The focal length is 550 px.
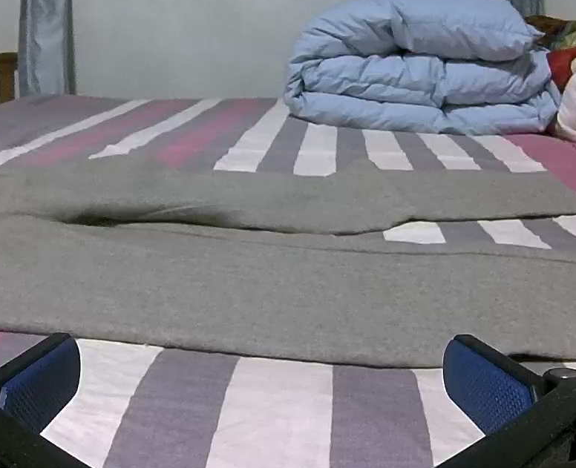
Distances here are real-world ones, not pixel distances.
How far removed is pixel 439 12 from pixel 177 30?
1186 mm

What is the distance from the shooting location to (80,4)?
185.1 centimetres

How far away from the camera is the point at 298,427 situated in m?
0.257

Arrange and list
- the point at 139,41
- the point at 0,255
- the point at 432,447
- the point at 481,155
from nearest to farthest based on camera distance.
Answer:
the point at 432,447
the point at 0,255
the point at 481,155
the point at 139,41

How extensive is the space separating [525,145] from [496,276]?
59.0cm

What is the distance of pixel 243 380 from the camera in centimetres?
29.5

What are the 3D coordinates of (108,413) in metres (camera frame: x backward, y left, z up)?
(-0.261, 0.090, -0.092)

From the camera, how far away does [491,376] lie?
107 millimetres

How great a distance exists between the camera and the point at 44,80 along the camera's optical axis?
180.8 cm

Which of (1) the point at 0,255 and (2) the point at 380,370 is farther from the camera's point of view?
(1) the point at 0,255

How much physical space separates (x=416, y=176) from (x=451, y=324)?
1.148 feet

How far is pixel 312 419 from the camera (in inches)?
10.36

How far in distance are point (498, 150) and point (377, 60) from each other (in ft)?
0.997

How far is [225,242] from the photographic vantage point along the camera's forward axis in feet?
1.577

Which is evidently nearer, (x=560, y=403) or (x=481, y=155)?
(x=560, y=403)

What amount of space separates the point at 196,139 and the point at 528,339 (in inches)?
26.49

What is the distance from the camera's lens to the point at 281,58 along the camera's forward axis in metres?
1.894

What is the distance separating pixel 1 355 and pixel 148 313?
0.105 m

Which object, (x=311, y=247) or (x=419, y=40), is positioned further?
(x=419, y=40)

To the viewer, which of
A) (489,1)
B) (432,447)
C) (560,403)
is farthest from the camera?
(489,1)

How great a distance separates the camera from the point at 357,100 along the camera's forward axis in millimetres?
1024

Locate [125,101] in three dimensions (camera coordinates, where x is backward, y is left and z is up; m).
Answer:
(-1.422, 0.438, 0.355)

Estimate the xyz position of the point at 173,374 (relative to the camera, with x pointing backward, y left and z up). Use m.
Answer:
(-0.295, 0.063, -0.078)
